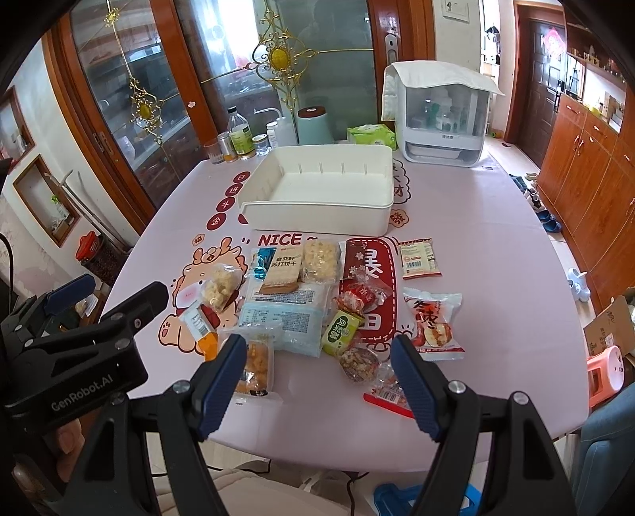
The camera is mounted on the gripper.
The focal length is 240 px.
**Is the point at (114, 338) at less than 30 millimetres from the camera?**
nope

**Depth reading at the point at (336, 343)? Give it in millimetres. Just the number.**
342

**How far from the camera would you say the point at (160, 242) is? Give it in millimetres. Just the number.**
584

